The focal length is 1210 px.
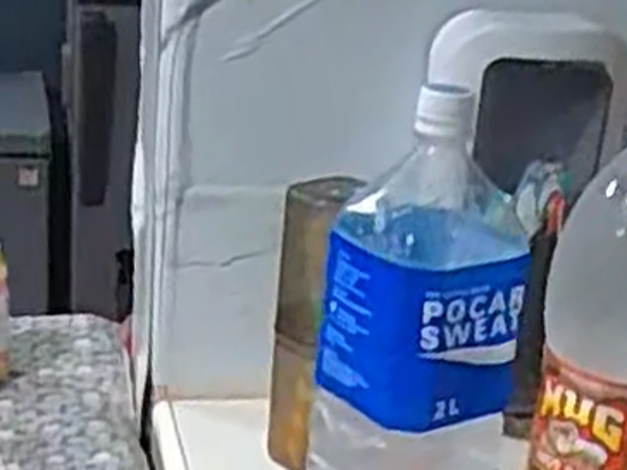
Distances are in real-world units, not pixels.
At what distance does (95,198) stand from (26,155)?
145 millimetres

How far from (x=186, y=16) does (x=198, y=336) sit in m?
0.26

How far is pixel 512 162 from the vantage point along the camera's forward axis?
3.031ft

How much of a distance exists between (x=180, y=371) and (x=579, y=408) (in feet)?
1.47

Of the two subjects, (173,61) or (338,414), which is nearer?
(338,414)

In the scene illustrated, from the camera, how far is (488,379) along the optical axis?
0.67 meters

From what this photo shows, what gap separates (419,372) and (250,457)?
27.7cm

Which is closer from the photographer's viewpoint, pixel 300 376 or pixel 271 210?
pixel 300 376

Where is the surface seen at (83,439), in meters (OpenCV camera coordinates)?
(-0.172, 0.153, 0.892)

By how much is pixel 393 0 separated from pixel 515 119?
12.7 centimetres

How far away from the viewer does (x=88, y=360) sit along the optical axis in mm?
1034

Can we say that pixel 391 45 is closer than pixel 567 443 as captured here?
No

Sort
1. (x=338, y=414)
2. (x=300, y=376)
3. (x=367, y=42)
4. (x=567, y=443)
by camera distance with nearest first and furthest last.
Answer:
(x=567, y=443) < (x=338, y=414) < (x=300, y=376) < (x=367, y=42)

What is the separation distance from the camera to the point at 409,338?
63.1 centimetres

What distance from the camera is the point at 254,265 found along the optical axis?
3.149 ft

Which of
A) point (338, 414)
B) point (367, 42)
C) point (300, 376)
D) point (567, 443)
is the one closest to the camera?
point (567, 443)

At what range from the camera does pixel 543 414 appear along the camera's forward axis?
2.030 ft

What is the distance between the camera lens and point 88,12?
208.9cm

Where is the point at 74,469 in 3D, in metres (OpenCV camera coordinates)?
(-0.168, 0.165, 0.841)

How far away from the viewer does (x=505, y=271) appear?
654 mm

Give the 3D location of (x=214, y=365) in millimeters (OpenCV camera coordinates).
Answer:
(-81, 106, 977)

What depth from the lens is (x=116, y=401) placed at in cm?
96.8

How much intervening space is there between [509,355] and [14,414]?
0.43 m
